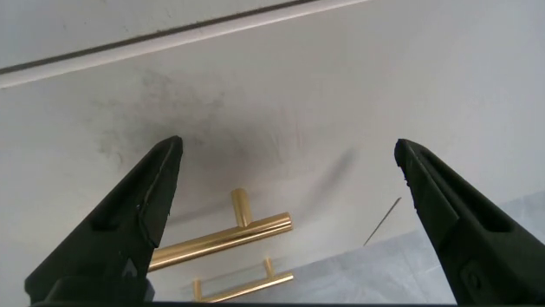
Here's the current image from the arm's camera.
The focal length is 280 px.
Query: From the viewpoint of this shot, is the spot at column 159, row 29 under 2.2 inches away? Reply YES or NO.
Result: NO
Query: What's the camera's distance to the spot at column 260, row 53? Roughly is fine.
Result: It's roughly 4 inches from the lens.
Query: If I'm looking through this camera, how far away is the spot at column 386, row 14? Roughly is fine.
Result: 4 inches or so.
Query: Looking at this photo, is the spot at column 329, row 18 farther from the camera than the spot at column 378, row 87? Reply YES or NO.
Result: NO
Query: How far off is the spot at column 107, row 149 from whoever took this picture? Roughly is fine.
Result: Around 5 inches.
